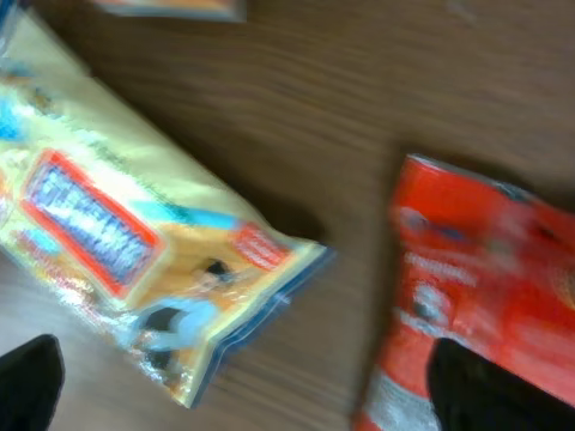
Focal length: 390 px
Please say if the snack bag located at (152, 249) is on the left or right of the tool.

Left.

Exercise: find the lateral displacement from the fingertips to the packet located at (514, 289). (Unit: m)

0.11 m to the right.

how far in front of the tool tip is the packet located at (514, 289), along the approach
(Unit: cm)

6 cm.

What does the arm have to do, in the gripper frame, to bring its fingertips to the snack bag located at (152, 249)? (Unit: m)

0.05 m to the left, 0.03 m down and 0.11 m forward.

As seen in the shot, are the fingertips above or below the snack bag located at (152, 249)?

Below.

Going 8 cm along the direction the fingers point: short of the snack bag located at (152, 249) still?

Yes.

